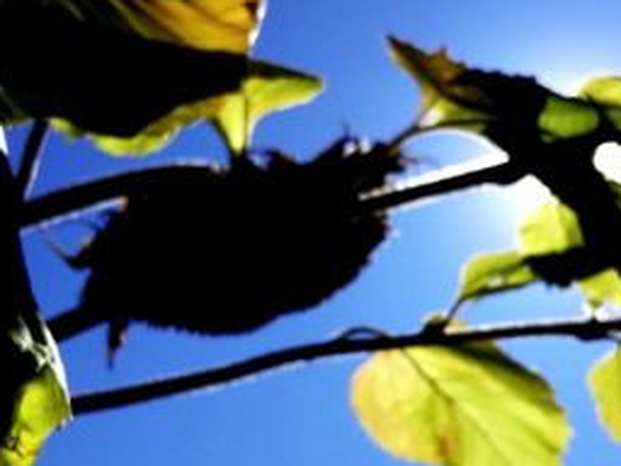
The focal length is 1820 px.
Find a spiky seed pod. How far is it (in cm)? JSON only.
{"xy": [238, 243], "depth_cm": 71.0}
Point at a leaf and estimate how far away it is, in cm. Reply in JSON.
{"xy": [134, 54], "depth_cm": 72.5}
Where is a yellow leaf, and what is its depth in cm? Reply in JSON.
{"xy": [474, 430], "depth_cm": 95.9}
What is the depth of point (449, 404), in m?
0.96
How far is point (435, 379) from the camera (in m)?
0.96
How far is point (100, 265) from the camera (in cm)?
73.2
